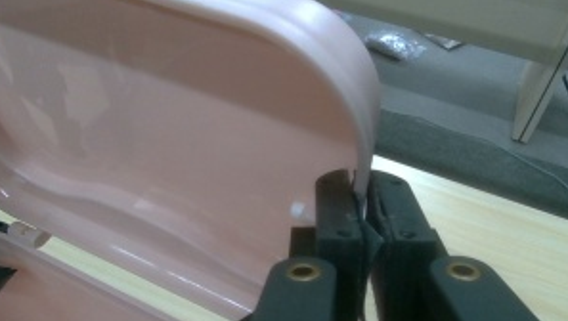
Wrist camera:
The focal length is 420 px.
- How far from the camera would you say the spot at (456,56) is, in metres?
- Somewhere near 1.991 m.
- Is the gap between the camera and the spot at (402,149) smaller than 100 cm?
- no
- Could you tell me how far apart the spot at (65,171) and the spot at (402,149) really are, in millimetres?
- approx 1336 mm
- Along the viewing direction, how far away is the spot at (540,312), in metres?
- The camera is 0.339 m from the spot at (540,312).
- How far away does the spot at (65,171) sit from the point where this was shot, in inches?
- Looks like 9.0 in.
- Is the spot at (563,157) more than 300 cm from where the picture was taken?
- no
